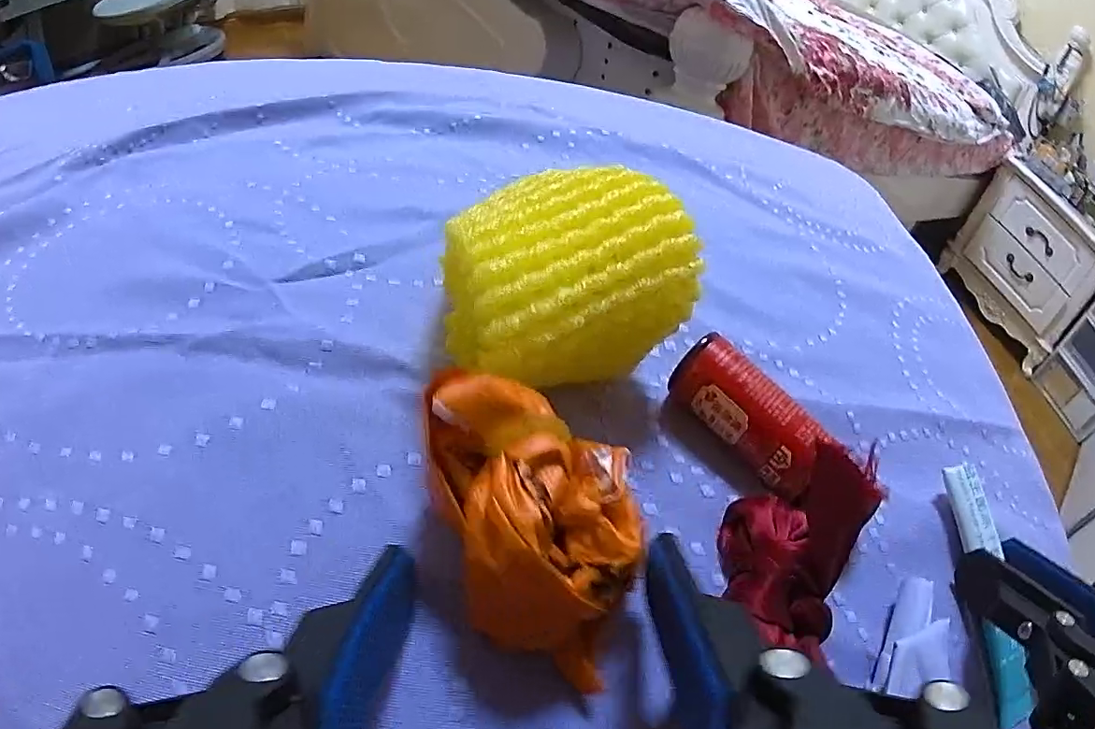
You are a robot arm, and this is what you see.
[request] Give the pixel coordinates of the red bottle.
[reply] x=745, y=413
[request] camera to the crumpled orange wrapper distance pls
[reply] 10.0 cm
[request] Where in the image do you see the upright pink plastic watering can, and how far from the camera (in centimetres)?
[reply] not in view
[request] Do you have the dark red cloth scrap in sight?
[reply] yes
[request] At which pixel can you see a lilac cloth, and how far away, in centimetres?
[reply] x=100, y=310, 15.0 cm
